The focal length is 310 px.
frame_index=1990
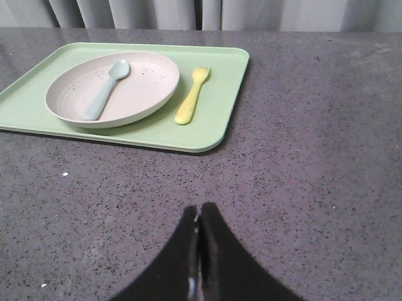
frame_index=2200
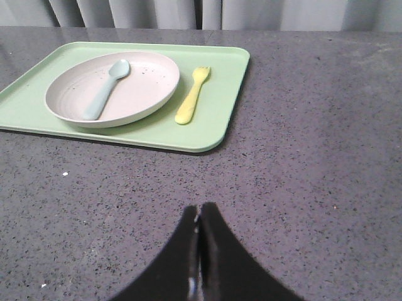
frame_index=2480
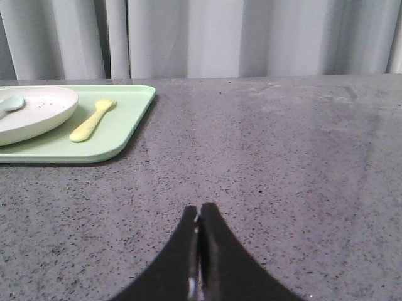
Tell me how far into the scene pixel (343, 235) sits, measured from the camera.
Its depth is about 8.9 inches.
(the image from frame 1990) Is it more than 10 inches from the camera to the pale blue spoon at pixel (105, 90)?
Yes
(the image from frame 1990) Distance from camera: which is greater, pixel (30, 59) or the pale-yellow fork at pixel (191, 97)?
Pixel (30, 59), by depth.
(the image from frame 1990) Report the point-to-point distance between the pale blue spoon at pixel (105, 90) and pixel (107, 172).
That's roughly 6.4 inches.
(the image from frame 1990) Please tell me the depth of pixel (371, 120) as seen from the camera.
I'd estimate 15.3 inches.
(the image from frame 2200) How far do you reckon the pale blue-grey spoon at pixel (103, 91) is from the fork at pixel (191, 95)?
I'd say 5.3 inches.
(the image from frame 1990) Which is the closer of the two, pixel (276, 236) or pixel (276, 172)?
Pixel (276, 236) is closer.
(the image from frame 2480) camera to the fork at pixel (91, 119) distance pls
It's 16.7 inches away.
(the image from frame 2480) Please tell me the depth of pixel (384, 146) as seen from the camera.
13.7 inches or so.
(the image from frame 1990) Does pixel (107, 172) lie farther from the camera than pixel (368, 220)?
Yes
